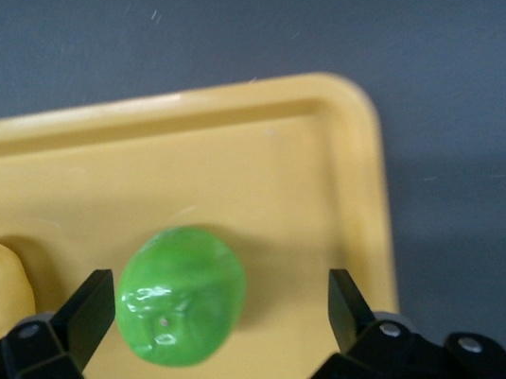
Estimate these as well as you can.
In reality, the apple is 69 mm wide.
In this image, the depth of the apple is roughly 189 mm.
